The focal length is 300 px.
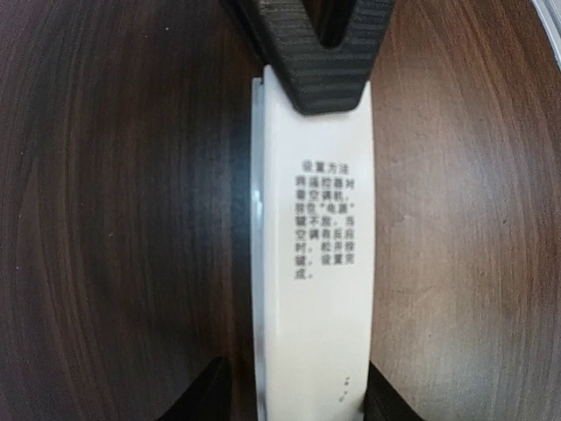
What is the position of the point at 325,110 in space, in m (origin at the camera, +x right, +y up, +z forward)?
(0.008, 0.024, 0.063)

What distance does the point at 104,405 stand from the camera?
0.327 ft

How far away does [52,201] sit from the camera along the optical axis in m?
0.106

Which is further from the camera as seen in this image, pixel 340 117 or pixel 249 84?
pixel 249 84

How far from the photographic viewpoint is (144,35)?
107mm

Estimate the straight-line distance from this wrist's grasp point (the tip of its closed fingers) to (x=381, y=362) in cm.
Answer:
3.3

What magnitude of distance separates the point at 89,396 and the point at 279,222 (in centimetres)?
12.9

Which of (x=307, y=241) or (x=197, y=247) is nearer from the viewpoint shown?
(x=307, y=241)

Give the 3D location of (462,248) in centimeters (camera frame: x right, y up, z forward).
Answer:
(6.3, -1.1, 9.4)

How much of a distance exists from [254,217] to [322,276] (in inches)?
1.42

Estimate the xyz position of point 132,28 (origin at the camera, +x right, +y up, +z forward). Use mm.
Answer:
(-74, 91, 108)

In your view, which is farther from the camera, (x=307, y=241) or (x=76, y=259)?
(x=76, y=259)

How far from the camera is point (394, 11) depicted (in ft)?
0.329

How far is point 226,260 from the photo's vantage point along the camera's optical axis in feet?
0.325

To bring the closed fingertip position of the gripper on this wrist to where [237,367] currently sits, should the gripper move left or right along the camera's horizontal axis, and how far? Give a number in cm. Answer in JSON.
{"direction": "left", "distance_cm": 2.0}

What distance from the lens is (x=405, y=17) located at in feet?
0.328

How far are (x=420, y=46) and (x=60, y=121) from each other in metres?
0.166

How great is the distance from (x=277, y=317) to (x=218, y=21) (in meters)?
0.117

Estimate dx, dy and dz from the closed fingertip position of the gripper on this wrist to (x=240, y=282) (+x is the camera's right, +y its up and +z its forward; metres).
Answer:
(-0.017, 0.031, 0.005)

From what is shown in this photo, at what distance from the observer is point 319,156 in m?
0.067

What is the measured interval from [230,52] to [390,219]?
0.089 meters

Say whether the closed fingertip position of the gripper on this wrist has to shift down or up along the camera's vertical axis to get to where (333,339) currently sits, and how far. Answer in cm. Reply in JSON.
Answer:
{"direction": "up", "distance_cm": 2.3}

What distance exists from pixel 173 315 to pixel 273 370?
0.168 feet

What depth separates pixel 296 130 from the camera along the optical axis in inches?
2.58

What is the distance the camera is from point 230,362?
9.7 cm
